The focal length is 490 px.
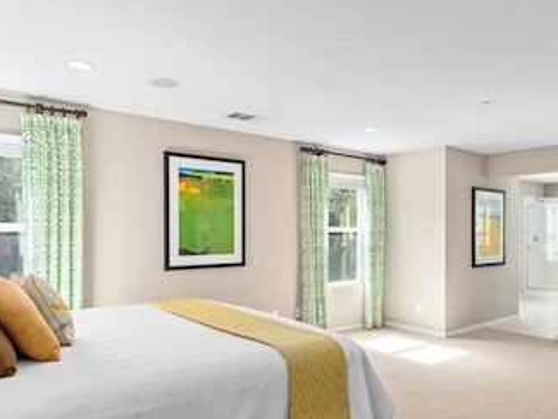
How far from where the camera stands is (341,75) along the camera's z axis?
3.44m

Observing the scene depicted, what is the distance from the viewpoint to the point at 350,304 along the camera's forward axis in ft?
21.0

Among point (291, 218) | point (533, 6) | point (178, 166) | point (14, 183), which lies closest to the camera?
point (533, 6)

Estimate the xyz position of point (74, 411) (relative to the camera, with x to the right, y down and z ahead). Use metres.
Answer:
(-0.72, 0.72, 1.73)

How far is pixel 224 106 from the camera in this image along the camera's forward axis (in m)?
4.30

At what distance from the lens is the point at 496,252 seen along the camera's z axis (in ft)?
22.1

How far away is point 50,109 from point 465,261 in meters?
5.00

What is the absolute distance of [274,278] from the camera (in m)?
5.47

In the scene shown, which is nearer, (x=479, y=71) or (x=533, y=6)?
(x=533, y=6)

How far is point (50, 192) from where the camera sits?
13.1 ft

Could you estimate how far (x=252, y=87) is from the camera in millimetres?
3759

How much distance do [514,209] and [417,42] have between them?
5.11 metres

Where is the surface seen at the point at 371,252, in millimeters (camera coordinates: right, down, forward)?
(1253, 594, 6435)

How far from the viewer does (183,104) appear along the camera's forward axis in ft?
14.0

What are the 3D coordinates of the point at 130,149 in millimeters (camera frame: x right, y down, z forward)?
(-1322, -522, 4544)

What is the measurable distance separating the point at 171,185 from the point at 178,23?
2.22 metres

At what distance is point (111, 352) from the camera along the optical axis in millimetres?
2344

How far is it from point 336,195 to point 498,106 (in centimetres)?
262

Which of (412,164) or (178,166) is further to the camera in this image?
(412,164)

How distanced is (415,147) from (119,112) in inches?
138

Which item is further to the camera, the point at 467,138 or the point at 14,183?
the point at 467,138

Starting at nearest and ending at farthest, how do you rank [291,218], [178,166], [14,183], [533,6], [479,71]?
[533,6], [479,71], [14,183], [178,166], [291,218]

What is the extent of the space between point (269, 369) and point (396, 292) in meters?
4.64
